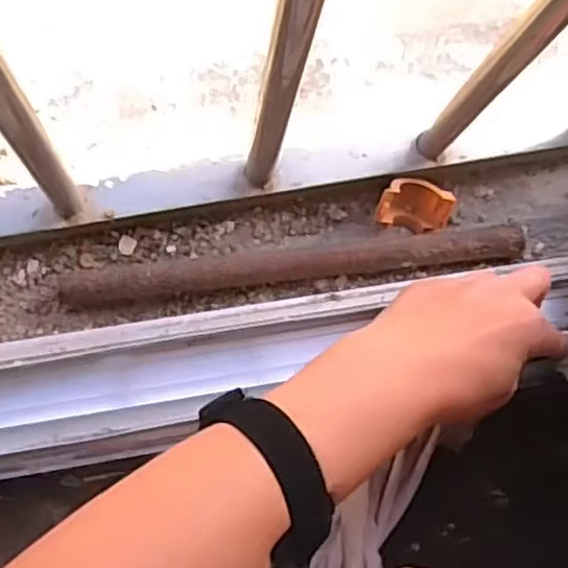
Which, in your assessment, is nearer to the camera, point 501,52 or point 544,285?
point 501,52

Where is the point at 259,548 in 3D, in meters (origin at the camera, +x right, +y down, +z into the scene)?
(-0.009, 0.102, 0.275)

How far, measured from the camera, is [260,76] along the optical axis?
505 millimetres

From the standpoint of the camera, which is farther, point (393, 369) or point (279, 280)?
point (279, 280)

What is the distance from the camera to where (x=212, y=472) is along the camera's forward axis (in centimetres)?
27.6

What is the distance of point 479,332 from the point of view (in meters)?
0.36

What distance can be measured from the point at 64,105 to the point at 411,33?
0.822 ft

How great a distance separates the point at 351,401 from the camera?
1.048 feet

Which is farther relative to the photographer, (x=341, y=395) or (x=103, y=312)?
(x=103, y=312)

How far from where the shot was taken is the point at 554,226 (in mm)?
509

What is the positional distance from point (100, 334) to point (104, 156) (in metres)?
0.12

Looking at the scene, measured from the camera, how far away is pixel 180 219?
18.69 inches

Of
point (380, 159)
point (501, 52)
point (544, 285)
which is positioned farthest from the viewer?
point (380, 159)

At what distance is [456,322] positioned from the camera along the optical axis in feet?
1.22

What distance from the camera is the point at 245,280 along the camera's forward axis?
1.520ft

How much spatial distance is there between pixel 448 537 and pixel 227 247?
24.0cm

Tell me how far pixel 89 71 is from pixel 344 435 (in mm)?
321

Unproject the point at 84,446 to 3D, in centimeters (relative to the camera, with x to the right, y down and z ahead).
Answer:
(-12.1, 9.8, 43.3)

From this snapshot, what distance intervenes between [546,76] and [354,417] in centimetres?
33.5

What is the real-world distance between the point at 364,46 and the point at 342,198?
0.12 meters

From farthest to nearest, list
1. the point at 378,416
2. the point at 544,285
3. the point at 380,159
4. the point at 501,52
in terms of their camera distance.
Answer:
the point at 380,159 → the point at 544,285 → the point at 501,52 → the point at 378,416

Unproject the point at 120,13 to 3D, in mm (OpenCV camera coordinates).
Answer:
(-113, -187, 503)

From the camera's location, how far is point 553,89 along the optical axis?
520mm
